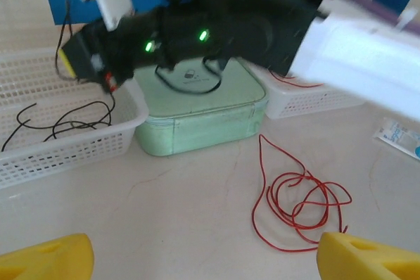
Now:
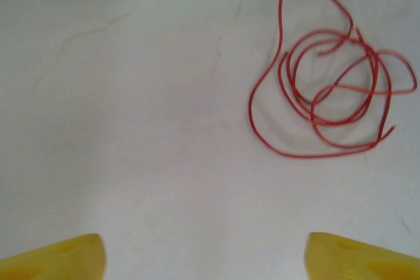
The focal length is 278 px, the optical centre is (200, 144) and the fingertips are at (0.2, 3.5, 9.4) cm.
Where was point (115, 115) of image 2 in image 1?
[166, 231]
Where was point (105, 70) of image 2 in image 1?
[158, 202]
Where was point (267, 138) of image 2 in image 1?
[268, 240]
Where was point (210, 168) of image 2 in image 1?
[233, 263]
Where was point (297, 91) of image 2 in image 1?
[281, 209]
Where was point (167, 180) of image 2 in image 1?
[206, 273]
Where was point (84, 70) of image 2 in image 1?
[144, 203]
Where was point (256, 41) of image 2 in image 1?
[249, 181]
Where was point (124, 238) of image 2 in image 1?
out of view
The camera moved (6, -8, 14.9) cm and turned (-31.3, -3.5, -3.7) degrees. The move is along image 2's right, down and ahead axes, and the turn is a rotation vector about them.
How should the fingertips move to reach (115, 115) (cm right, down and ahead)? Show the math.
Same point in image 1: (166, 231)
Lens distortion: small
Without the rotation = (166, 231) rotated by (31.3, 3.5, 3.7) degrees = (183, 73)
Disparity in x = 183 - 115 = 68 px
Pixels from centre = 183 - 200 = -17 px
Depth = (focal length * move right - pixels from centre * move ahead) / disparity = (278 * 6 - (-17) * 14.9) / 68 = (1668 - (-253.3)) / 68 = 1921.3 / 68 = 28.3 cm
Right of the camera = (x - centre x) * depth / focal length = (115 - 200) * 28.3 / 278 = -8.7 cm
Down from the camera = (y - centre y) * depth / focal length = (115 - 144) * 28.3 / 278 = -3.0 cm
Offset = (right, down, depth) - fingertips = (-8.7, -3.0, 28.3) - (0.2, 3.5, 9.4) = (-8.9, -6.5, 18.9) cm
Would closing now pinch that exact spot? no
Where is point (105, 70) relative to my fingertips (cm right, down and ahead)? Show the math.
Same point in image 1: (158, 202)
Lens distortion: small
Without the rotation = (158, 202) rotated by (31.3, 3.5, 3.7) degrees = (176, 43)
Disparity in x = 176 - 105 = 71 px
Pixels from centre = 176 - 200 = -24 px
Depth = (focal length * move right - pixels from centre * move ahead) / disparity = (278 * 6 - (-24) * 14.9) / 71 = (1668 - (-357.6)) / 71 = 2025.6 / 71 = 28.5 cm
Right of the camera = (x - centre x) * depth / focal length = (105 - 200) * 28.5 / 278 = -9.7 cm
Down from the camera = (y - centre y) * depth / focal length = (70 - 144) * 28.5 / 278 = -7.6 cm
Offset = (right, down, depth) - fingertips = (-9.7, -7.6, 28.5) - (0.2, 3.5, 9.4) = (-9.9, -11.1, 19.1) cm
Would closing now pinch that exact spot? no
